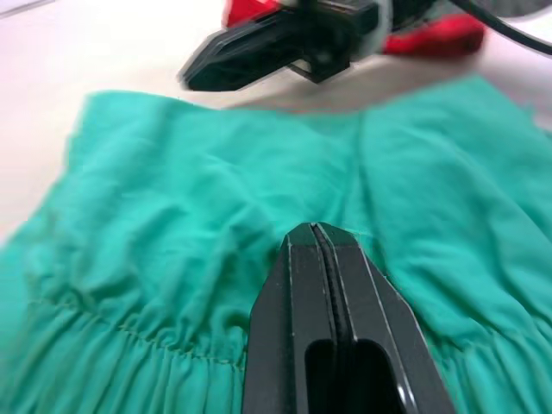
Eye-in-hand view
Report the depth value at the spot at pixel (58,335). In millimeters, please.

75 mm

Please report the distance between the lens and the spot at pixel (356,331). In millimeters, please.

58 mm

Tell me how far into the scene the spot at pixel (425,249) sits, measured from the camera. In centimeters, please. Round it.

10 cm

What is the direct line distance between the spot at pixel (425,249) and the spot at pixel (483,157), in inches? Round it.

2 in

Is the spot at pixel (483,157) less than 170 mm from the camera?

yes

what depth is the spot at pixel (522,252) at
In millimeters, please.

91 mm

